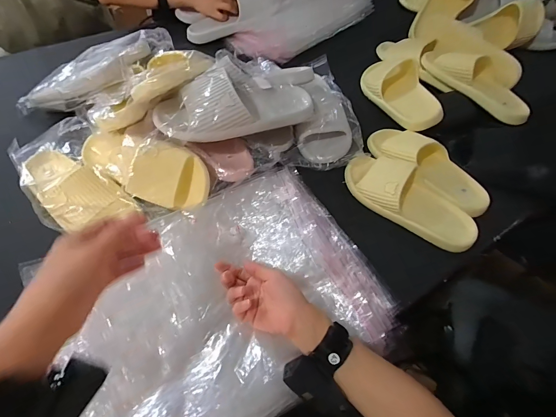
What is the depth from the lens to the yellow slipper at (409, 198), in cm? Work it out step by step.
Edge pixels: (348, 162), (478, 234)
Actual size parallel to the image plane ≈ 25.6 cm
Size in pixels = sqrt((478 - 348)^2 + (234 - 162)^2) = 149 px
Focal length ≈ 320 px
Depth = focal length * actual size / size in pixels = 320 * 25.6 / 149 = 55.0 cm
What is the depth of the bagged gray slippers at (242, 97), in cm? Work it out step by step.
Edge pixels: (153, 110), (314, 109)
Actual size parallel to the image plane ≈ 28.2 cm
Size in pixels = sqrt((314 - 153)^2 + (110 - 109)^2) = 161 px
Depth = focal length * actual size / size in pixels = 320 * 28.2 / 161 = 56.0 cm
